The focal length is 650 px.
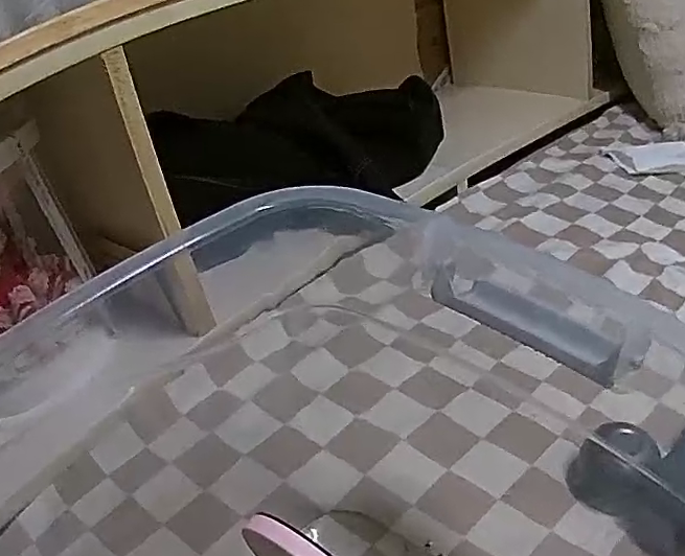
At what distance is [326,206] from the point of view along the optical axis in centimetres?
30.3

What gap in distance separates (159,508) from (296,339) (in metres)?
0.19

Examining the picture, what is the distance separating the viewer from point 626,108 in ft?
3.11

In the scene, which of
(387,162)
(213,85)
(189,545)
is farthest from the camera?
(213,85)

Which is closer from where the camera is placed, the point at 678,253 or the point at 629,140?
the point at 678,253

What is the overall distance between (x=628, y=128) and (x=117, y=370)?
2.498ft

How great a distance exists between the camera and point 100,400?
1.626ft

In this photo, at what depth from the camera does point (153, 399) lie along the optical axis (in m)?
0.50

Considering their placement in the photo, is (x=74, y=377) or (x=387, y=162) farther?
(x=387, y=162)

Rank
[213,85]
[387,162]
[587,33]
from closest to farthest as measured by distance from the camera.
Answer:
[387,162] < [213,85] < [587,33]

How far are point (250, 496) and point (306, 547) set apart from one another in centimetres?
15.4

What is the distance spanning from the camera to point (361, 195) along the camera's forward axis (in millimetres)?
304

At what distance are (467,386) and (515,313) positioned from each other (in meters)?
0.23

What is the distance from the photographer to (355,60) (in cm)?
93.3

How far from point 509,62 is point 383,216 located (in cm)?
80.9

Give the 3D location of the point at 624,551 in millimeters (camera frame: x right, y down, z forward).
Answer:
(175, 161, 343)

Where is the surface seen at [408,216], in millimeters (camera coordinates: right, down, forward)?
(28, -27, 283)

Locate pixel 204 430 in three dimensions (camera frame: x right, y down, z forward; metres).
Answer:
(-0.104, 0.110, 0.467)

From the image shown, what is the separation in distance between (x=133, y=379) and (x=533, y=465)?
1.057 feet

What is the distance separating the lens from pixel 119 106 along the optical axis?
16.82 inches

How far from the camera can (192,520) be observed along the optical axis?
398mm

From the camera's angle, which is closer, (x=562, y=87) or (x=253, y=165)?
(x=253, y=165)

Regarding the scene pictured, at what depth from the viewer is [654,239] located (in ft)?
2.07
